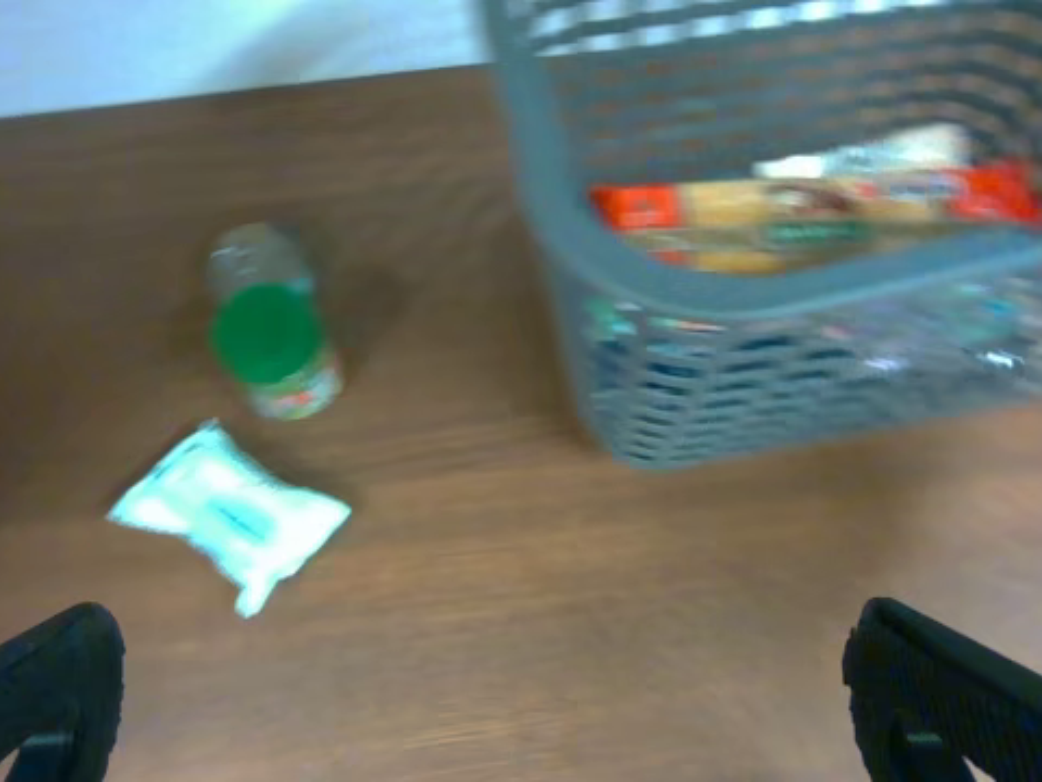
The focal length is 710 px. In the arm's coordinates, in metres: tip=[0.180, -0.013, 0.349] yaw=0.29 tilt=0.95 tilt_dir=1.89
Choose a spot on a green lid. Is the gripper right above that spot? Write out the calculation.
Green lid: pixel (263, 335)
Going straight down, the gripper lands at: (524, 739)
Offset right in the image: about -0.168 m
Offset up in the image: about 0.228 m
Image right, in the arm's axes = (cos(yaw), sin(yaw)) = (cos(0.29), sin(0.29)) = (0.958, 0.286)
Image up, in the arm's axes = (-sin(yaw), cos(yaw)) = (-0.286, 0.958)
Move = offset right * image right + offset up * image up = -0.168 * (0.958, 0.286) + 0.228 * (-0.286, 0.958) = (-0.226, 0.170) m
Target = tip + move = (0.180, -0.013) + (-0.226, 0.170) = (-0.046, 0.157) m
Length of the move = sqrt((-0.226)^2 + 0.170^2) = 0.283 m
Lined up (within 0.02 m)? 0.283 >= 0.02, so no
